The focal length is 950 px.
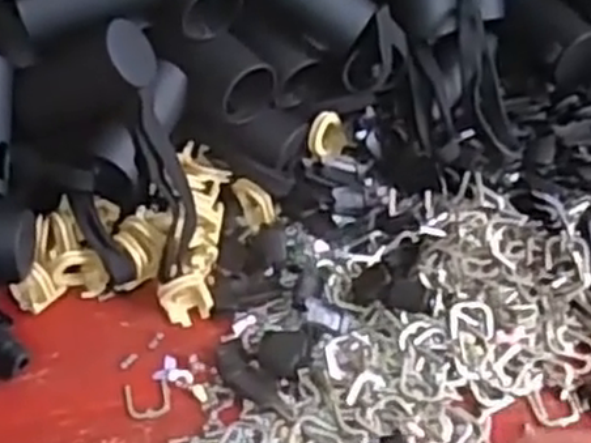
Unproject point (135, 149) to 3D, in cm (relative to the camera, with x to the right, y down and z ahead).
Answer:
(-6.9, -3.1, 41.0)

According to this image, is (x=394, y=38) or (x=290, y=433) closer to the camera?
(x=290, y=433)

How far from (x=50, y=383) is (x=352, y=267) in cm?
14.5

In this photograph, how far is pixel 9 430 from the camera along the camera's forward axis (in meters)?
0.395

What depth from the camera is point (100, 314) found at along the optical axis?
1.408 feet

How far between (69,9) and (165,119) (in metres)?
0.062

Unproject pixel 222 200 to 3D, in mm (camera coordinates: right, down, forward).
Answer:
(-34, -10, 451)

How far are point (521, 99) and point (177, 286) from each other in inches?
7.64

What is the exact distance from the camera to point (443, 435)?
0.403 meters

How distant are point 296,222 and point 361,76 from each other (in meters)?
0.075

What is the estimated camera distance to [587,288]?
439 mm

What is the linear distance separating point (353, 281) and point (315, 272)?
0.018 meters

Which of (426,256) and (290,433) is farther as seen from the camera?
(426,256)

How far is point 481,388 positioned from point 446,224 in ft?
0.251

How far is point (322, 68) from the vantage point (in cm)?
45.2

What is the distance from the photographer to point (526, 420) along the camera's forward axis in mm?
412

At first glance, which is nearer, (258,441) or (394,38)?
(258,441)

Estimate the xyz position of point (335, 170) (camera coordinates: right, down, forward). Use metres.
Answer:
(0.019, -0.024, 0.461)

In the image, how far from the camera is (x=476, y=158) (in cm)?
45.8

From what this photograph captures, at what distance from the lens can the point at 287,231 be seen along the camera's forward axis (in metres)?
0.447

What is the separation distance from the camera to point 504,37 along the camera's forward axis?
49.0cm
